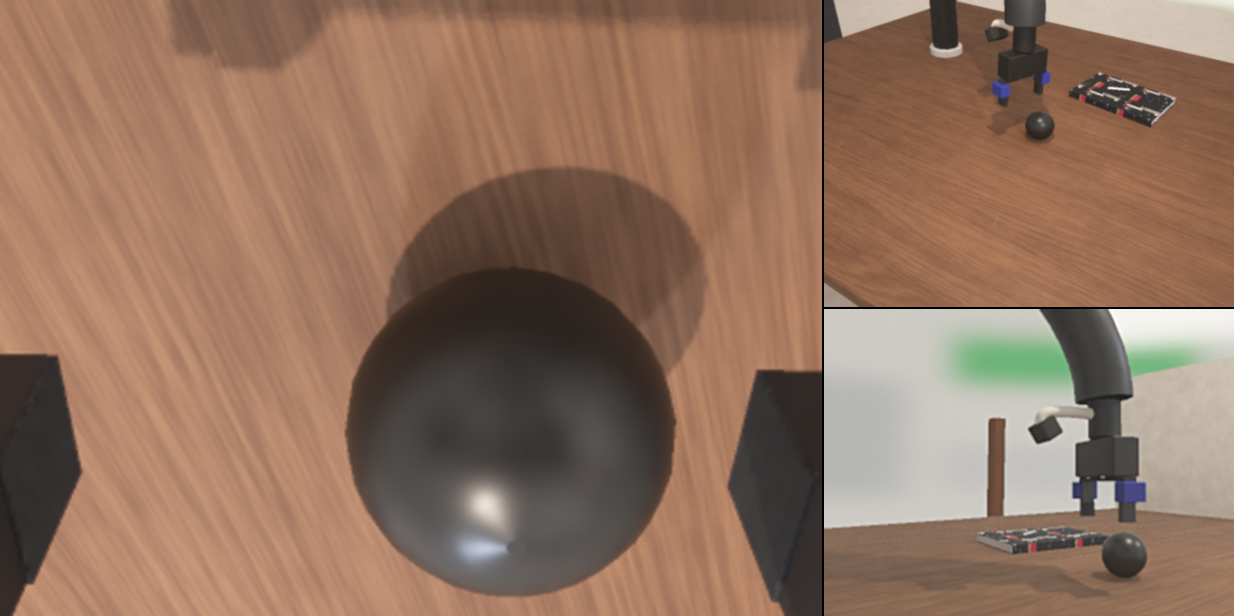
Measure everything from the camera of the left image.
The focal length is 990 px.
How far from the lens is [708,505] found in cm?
22.4

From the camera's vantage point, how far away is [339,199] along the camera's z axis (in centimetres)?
18.7

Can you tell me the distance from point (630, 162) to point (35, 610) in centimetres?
18.5

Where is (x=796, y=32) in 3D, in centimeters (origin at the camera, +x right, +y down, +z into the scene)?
(6.4, -4.6, 16.8)

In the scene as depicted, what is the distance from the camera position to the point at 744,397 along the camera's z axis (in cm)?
20.8

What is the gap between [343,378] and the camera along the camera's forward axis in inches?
8.23

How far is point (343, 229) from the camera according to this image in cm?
19.1

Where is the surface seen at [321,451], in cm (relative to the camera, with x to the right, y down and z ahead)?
(-2.0, 3.2, 22.0)

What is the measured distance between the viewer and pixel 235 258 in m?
0.195

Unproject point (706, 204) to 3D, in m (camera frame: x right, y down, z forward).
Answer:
(0.055, -0.019, 0.185)

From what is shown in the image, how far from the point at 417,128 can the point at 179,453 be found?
0.094m

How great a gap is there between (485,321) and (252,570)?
116 mm

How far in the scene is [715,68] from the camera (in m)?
0.172

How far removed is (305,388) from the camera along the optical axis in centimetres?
21.1

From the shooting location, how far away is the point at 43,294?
7.91 inches
